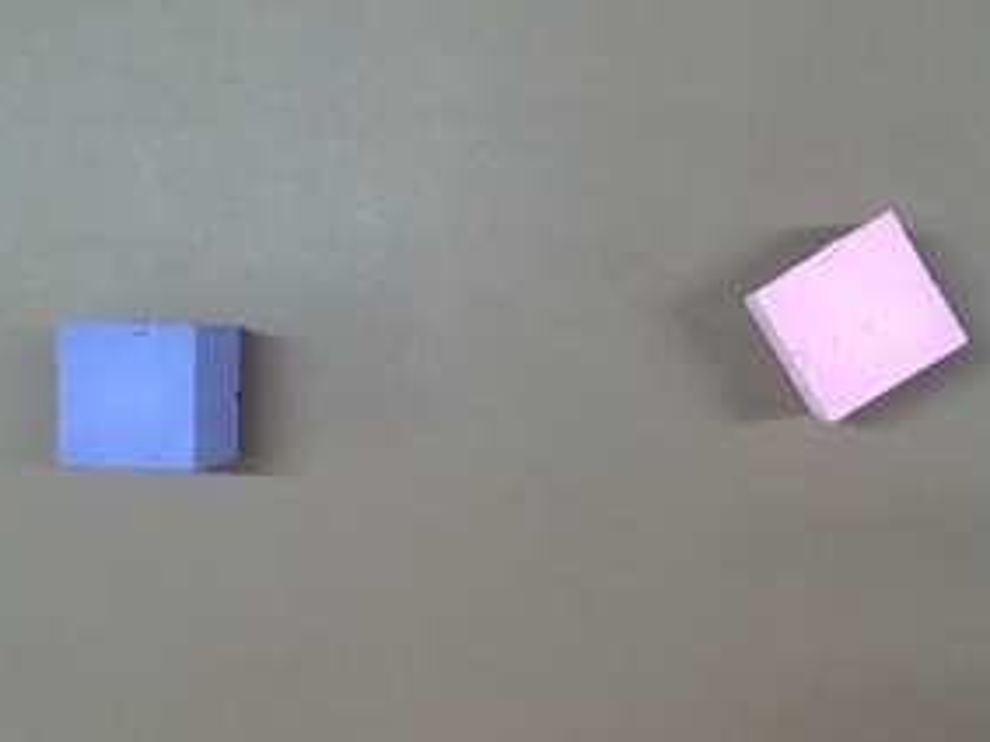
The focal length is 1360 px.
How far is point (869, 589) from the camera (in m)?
0.61
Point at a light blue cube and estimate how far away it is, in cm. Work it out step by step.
Position in the image: (148, 390)
Edges: (61, 395), (239, 395)
Size in the image = 239 - 61 = 178 px
Real size ≈ 7.3 cm
Distance = focal length * real size / size in the image = 1360 * 7.3 / 178 = 55.8 cm
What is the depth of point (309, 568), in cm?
62.2
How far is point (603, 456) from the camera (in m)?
0.60
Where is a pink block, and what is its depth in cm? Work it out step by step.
Position in the image: (855, 320)
Edges: (786, 361), (930, 275)
Size in the image = sqrt((930 - 786)^2 + (361 - 275)^2) = 168 px
Real size ≈ 6.4 cm
Distance = focal length * real size / size in the image = 1360 * 6.4 / 168 = 51.8 cm
